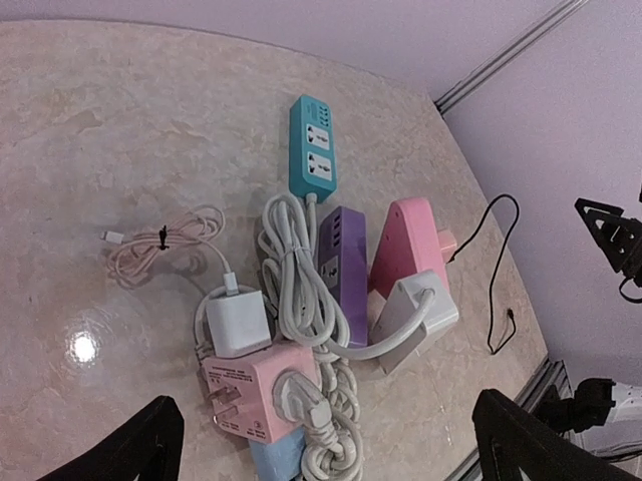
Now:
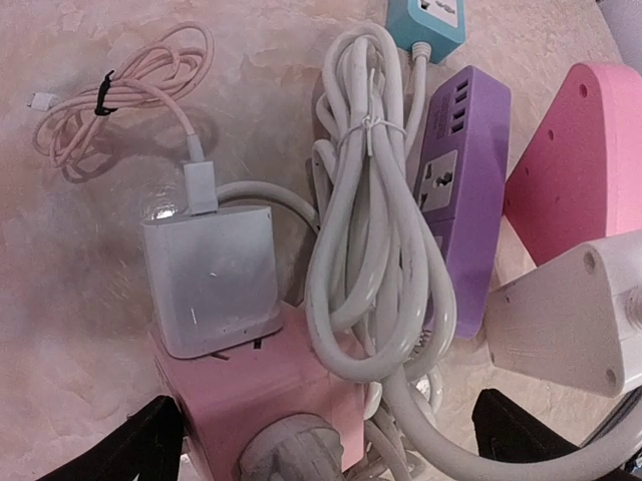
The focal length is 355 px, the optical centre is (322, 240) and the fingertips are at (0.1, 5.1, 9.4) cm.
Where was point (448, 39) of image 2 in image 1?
[327, 189]
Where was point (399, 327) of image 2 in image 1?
[325, 327]
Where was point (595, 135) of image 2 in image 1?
[405, 236]
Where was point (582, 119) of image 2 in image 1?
[398, 229]
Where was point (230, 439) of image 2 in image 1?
[269, 379]
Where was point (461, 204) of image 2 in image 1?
[343, 284]
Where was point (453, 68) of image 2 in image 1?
[331, 204]
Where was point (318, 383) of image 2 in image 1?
[296, 356]
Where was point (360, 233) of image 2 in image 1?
[300, 298]
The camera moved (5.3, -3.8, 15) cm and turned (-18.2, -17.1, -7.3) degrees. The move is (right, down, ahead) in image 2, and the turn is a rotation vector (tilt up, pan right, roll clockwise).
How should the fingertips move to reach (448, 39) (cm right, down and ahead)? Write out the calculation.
Same point in image 1: (327, 189)
Lens distortion: too large to triangulate
Depth by eye: about 20.4 cm
Right of the camera: about 8.6 cm
Down from the camera: about -13.7 cm
From the fingertips = (right, down, depth) - fingertips = (8.6, -13.7, 20.4) - (0.1, 5.1, 9.4) = (8.5, -18.8, 11.0) cm
Between the fingers? no
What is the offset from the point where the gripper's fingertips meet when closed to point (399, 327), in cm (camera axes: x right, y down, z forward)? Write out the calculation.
Same point in image 1: (325, 327)
Lens distortion: small
Corrected for the turn = (325, 327) rotated by (18.2, 17.1, 7.3) degrees = (429, 220)
Disparity in y = 220 - 327 = -107 px
Pixels from centre = 220 - 240 = -20 px
Depth = (focal length * move down - pixels from centre * move ahead) / disparity = (355 * (-3.8) - (-20) * 15) / (-107) = (-1349 - (-300)) / (-107) = -1049 / (-107) = 9.8 cm
Right of the camera = (x - centre x) * depth / focal length = (399 - 322) * 9.8 / 355 = 2.1 cm
Down from the camera = (y - centre y) * depth / focal length = (327 - 240) * 9.8 / 355 = 2.4 cm
From the fingertips = (right, down, depth) - fingertips = (2.1, 2.4, 9.8) - (0.1, 5.1, 9.4) = (2.0, -2.7, 0.4) cm
Between the fingers? no
